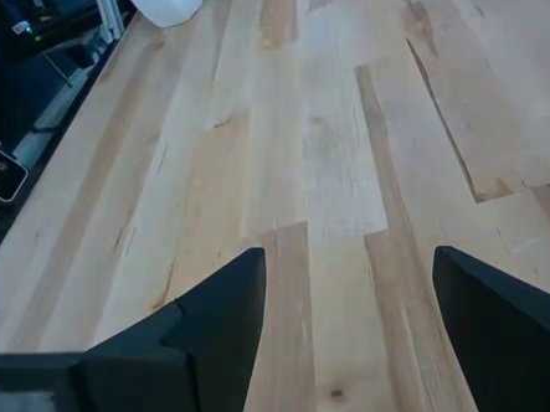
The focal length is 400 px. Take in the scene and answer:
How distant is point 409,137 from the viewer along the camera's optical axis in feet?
0.762

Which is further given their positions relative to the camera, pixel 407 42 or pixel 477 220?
pixel 407 42

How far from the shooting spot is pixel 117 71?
52.7 cm

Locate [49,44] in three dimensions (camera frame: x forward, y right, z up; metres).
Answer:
(0.758, -0.397, 0.287)

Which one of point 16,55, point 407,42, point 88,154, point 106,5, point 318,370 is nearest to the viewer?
point 318,370

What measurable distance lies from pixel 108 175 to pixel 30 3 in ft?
1.872

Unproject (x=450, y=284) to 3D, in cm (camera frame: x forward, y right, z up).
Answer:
(9.2, 4.1, -1.9)

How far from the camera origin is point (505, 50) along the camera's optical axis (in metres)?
0.241

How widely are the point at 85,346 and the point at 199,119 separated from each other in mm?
195

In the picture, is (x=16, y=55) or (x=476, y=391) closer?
(x=476, y=391)

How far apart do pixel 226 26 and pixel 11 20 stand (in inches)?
19.02

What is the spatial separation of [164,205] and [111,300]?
74mm

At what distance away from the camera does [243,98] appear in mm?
346

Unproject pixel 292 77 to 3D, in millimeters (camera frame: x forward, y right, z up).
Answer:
(334, 15, 106)

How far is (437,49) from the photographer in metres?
0.273

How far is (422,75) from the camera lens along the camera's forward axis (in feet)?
0.864

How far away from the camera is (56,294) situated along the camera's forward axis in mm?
286

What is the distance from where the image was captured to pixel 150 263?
264mm

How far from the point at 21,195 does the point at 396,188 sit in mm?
349

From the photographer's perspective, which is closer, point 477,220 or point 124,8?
point 477,220

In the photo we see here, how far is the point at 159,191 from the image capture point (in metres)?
0.311

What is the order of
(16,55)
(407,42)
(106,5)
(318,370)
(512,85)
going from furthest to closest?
(16,55) > (106,5) > (407,42) > (512,85) > (318,370)

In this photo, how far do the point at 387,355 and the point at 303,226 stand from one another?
87mm
